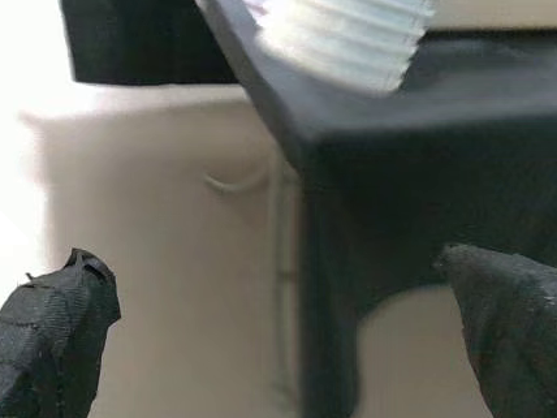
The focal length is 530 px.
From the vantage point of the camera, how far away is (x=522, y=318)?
80 mm

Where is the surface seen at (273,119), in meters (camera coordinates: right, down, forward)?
(-0.002, -0.042, 0.250)

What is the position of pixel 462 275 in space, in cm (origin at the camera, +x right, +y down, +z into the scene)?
(3.4, 1.2, 9.9)

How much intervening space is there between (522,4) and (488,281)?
0.840ft

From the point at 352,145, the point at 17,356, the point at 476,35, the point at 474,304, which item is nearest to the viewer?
the point at 17,356

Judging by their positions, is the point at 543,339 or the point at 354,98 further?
the point at 354,98

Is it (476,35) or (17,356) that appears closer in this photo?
(17,356)

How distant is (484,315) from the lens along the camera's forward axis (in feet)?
0.300

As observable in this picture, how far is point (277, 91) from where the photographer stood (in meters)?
0.245

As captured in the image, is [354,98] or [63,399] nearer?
[63,399]

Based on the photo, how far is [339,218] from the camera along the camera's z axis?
0.229 m

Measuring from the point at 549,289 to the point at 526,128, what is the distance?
0.179 meters

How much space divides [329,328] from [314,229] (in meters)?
0.052

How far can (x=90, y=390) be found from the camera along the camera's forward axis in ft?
0.277

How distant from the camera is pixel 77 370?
79 millimetres

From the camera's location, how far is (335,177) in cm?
22.3

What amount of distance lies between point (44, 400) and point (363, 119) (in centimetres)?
17.9

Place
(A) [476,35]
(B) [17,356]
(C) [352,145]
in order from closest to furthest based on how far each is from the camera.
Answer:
(B) [17,356]
(C) [352,145]
(A) [476,35]

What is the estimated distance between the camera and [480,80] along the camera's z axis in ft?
0.847

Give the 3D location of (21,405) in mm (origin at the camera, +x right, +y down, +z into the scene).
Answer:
(-32, 24, 63)

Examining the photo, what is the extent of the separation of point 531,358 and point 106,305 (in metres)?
0.070

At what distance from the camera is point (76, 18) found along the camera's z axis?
37.29 inches

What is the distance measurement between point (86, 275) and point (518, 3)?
289mm
